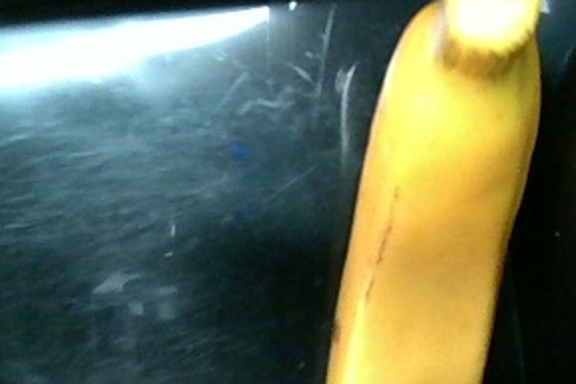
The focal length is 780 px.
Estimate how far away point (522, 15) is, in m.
0.147
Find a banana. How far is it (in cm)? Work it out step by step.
Location: (432, 280)
Edges: (338, 304), (490, 332)
Span in the image = √((490 - 338)² + (332 - 304)²) = 155 px
Real span ≈ 3.7 cm
Distance = focal length · real span / span in the image = 780 · 3.7 / 155 = 18.6 cm
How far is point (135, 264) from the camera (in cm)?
20.7
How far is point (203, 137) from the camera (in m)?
0.206
